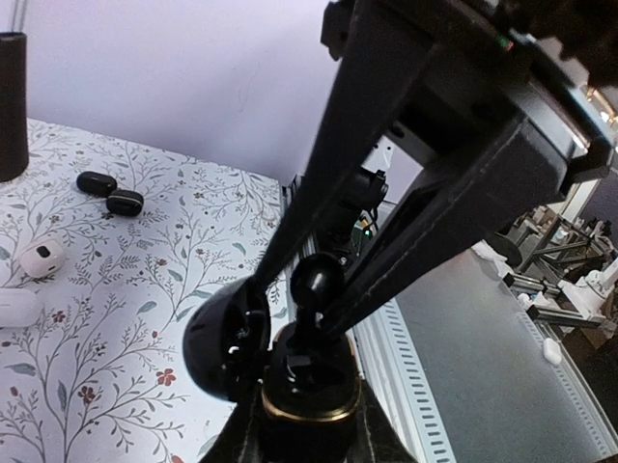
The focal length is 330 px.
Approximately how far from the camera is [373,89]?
69 millimetres

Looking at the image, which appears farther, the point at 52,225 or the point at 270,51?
the point at 270,51

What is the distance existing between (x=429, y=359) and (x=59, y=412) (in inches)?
16.16

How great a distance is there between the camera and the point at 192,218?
462 mm

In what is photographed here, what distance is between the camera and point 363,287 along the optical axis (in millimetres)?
81

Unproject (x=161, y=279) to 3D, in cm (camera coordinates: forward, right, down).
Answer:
(34.4, -16.3, 5.9)

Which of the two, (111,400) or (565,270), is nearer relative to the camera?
(111,400)

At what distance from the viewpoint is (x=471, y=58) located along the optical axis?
6.5 cm

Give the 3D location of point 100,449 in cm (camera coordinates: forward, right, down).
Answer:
(17.4, -15.4, 16.6)

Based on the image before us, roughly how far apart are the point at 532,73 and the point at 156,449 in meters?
0.304

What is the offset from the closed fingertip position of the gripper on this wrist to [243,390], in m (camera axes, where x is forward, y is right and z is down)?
(-0.026, -0.015, -0.015)

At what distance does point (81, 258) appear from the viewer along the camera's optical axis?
317mm

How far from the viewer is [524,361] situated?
0.445m

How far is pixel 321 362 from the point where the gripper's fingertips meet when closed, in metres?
0.025

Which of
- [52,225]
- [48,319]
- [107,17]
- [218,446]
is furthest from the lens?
[107,17]

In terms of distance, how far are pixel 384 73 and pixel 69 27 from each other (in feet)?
2.516

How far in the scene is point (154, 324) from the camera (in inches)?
11.53

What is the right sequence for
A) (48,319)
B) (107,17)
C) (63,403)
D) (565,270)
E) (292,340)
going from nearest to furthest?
(292,340) → (63,403) → (48,319) → (107,17) → (565,270)

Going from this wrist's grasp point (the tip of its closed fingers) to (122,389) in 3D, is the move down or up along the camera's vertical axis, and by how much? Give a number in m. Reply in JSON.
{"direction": "down", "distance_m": 0.084}

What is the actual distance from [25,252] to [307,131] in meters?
0.552

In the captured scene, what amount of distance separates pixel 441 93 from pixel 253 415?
0.097 meters

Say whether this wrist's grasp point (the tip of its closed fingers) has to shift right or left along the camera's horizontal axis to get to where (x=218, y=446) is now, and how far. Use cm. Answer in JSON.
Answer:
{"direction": "left", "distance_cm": 1.9}

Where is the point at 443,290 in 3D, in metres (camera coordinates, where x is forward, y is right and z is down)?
(0.545, 0.245, 0.113)

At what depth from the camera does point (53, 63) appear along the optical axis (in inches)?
20.27

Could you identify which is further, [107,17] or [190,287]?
[107,17]

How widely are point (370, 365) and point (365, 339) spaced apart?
0.129 feet

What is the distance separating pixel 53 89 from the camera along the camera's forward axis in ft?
1.791
